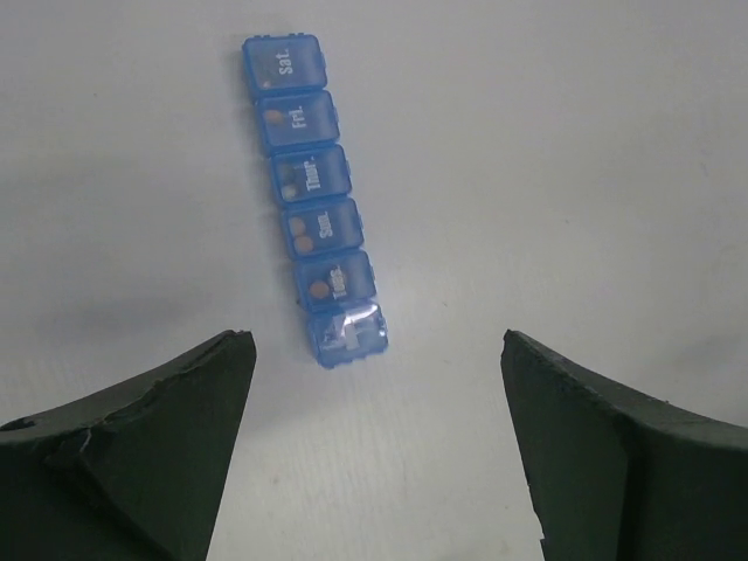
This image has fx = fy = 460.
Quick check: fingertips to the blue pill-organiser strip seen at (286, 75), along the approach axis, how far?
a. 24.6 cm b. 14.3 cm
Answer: b.
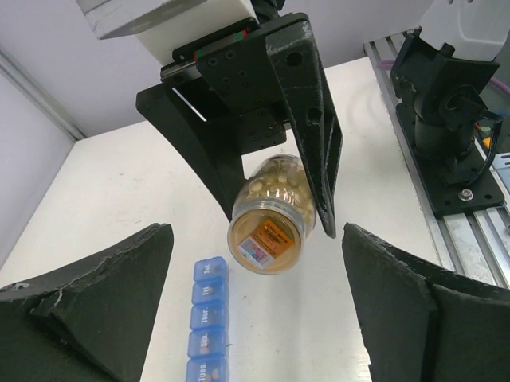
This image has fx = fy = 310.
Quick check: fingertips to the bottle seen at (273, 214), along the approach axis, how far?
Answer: 0.9 cm
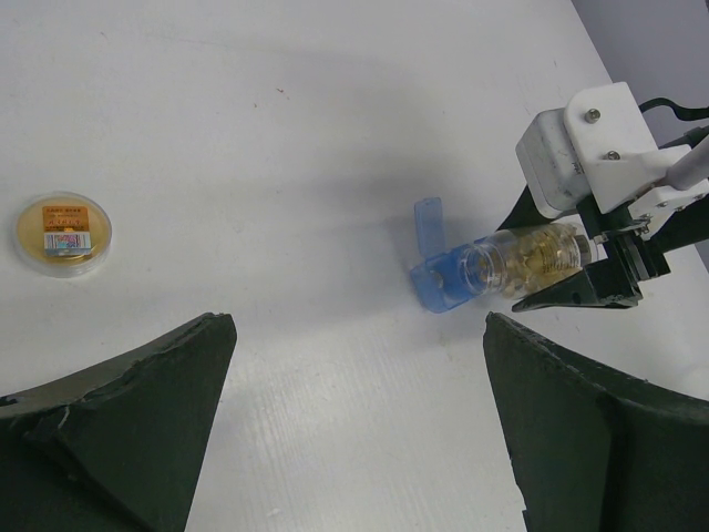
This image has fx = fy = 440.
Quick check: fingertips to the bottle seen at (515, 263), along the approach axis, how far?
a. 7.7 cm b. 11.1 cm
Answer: b.
